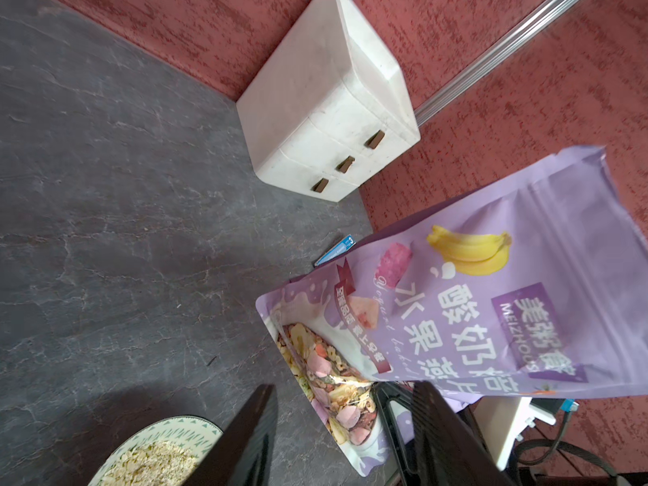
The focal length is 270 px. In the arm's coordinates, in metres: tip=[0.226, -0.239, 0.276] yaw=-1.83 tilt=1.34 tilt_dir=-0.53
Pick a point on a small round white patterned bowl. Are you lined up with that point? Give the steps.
Small round white patterned bowl: at (192, 432)
Where the gripper would land if lowered vertically: (121, 458)
Offset right in the picture ≈ 0.046 m
Offset up in the picture ≈ 0.022 m
Picture right, in the arm's axes = (cos(yaw), sin(yaw)) = (cos(-1.83), sin(-1.83)) = (-0.256, -0.967)
Picture up, in the arm's axes = (-sin(yaw), cos(yaw)) = (0.967, -0.256)
Move = offset right · picture right + offset up · picture up = 0.046 · (-0.256, -0.967) + 0.022 · (0.967, -0.256) = (0.009, -0.050) m
Target = tip + move = (0.226, -0.239) + (0.009, -0.050) = (0.235, -0.289) m
Distance to move = √(0.009² + (-0.050)²) = 0.051 m
Lined up (within 0.02 m)? 0.051 ≥ 0.02, so no
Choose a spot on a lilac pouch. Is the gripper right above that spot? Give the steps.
Lilac pouch: at (514, 292)
Where the gripper would land if lowered vertically: (121, 458)
Offset right in the picture ≈ 0.066 m
Offset up in the picture ≈ 0.048 m
Picture right, in the arm's axes = (cos(yaw), sin(yaw)) = (cos(-1.83), sin(-1.83)) = (-0.256, -0.967)
Picture up, in the arm's axes = (-sin(yaw), cos(yaw)) = (0.967, -0.256)
Move = offset right · picture right + offset up · picture up = 0.066 · (-0.256, -0.967) + 0.048 · (0.967, -0.256) = (0.030, -0.076) m
Target = tip + move = (0.226, -0.239) + (0.030, -0.076) = (0.256, -0.315) m
Distance to move = √(0.030² + (-0.076)²) = 0.082 m
Lined up (within 0.02 m)? 0.082 ≥ 0.02, so no
